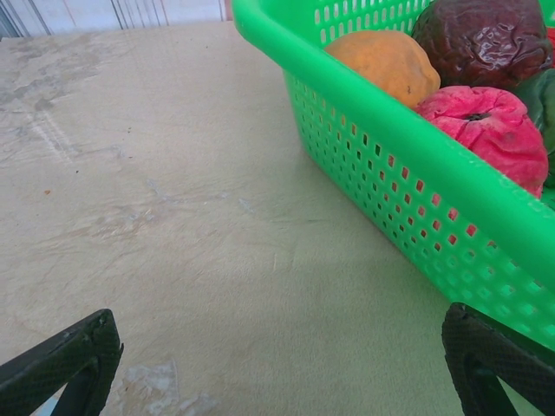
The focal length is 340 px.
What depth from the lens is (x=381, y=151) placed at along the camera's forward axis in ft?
0.450

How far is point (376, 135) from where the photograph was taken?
4.02 inches

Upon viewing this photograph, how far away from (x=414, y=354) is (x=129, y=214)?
0.169m

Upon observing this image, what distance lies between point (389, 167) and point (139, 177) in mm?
160

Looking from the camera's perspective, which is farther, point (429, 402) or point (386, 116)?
point (429, 402)

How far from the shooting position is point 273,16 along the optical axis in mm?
163

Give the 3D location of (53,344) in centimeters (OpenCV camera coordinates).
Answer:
(-4.7, 3.0, 7.2)

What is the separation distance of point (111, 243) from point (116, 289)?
31 mm

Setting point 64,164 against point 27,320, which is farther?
point 64,164

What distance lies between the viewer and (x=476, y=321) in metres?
0.078

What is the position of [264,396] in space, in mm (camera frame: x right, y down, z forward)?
(-4, 79, 139)

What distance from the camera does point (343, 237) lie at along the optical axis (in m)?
0.186

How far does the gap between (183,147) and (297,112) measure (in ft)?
0.293

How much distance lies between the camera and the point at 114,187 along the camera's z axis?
0.714 feet

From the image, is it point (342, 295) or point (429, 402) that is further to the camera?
point (342, 295)

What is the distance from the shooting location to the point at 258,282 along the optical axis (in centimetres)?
17.1

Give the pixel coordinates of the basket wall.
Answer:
[408,191]

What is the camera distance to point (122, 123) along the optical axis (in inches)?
10.21
